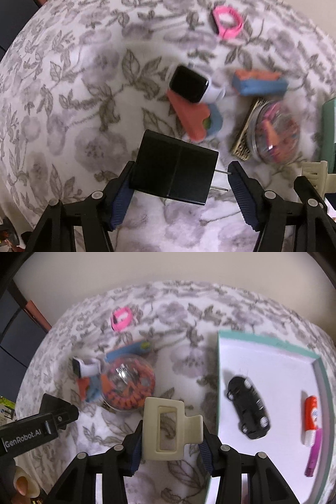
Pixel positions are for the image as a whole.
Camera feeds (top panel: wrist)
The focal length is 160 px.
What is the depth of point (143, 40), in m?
0.208
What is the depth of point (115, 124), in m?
0.179
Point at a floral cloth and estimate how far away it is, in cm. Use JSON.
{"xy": [79, 100], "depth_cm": 18.5}
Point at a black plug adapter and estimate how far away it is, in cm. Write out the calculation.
Position in the image: (176, 173)
Edge pixels: (136, 158), (212, 180)
Apparent size = sqrt((212 - 136)**2 + (180 - 158)**2) = 79 px
Actual size ~ 4.9 cm
Depth = focal length * actual size / apparent size = 160 * 4.9 / 79 = 9.9 cm
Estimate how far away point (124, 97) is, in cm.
18.6
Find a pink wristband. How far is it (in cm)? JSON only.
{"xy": [228, 22], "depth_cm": 21.7}
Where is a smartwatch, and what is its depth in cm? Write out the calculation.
Position in the image: (190, 84)
Edge pixels: (187, 100), (205, 72)
Apparent size = sqrt((205 - 187)**2 + (100 - 72)**2) = 33 px
Actual size ~ 3.3 cm
Depth = focal length * actual size / apparent size = 160 * 3.3 / 33 = 16.0 cm
